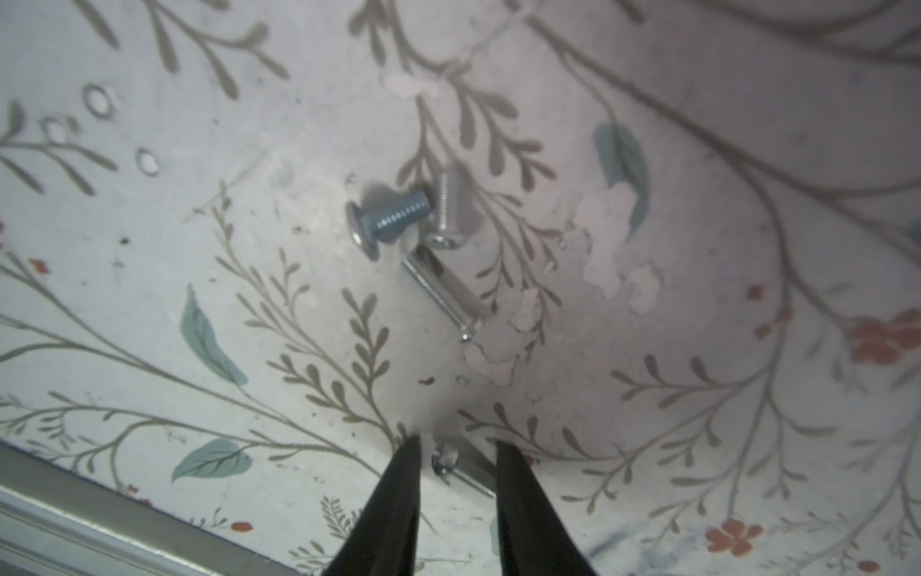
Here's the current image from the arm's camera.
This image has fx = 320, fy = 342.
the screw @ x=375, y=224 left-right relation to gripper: left
